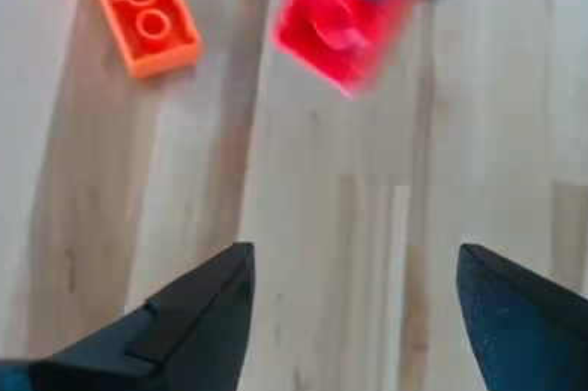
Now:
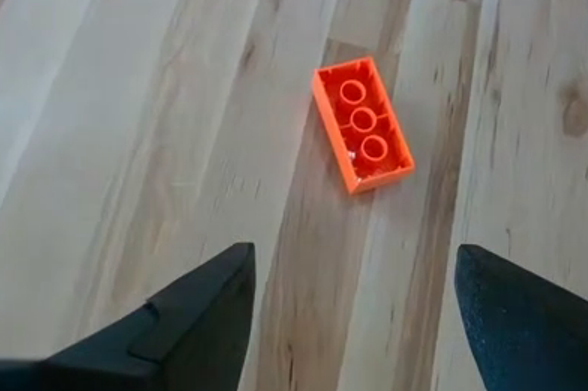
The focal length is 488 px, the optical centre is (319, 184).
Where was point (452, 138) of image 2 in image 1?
[253, 18]
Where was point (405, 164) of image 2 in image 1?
[191, 41]
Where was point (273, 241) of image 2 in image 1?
[44, 135]
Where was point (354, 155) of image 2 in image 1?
[129, 31]
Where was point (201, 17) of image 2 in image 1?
out of view
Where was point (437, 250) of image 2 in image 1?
[237, 138]
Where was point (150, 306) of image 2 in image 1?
on the gripper
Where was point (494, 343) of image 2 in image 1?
on the gripper
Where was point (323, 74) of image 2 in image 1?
out of view
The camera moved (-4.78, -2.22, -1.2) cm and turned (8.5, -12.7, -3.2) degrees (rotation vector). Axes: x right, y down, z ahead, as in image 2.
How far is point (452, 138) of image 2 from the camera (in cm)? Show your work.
In image 1: (253, 18)
Lens distortion: small
With the camera's turn undone = (253, 18) rotated by (-8.5, 12.7, 3.2) degrees = (369, 96)
Parallax in x = 369 - 452 = -83 px
Pixels from centre = 369 - 319 = 50 px
Depth = (focal length × move right - pixels from centre × move ahead) / parallax = (488 × (-4.78) - 50 × (-1.2)) / (-83) = (-2332.64 - (-60)) / (-83) = -2272.64 / (-83) = 27.4 cm
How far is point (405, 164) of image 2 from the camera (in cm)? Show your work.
In image 1: (191, 41)
Lens distortion: small
With the camera's turn undone = (191, 41) rotated by (-8.5, 12.7, 3.2) degrees = (310, 117)
Parallax in x = 310 - 405 = -95 px
Pixels from centre = 310 - 319 = -9 px
Depth = (focal length × move right - pixels from centre × move ahead) / parallax = (488 × (-4.78) - (-9) × (-1.2)) / (-95) = (-2332.64 - 10.8) / (-95) = -2343.44 / (-95) = 24.7 cm
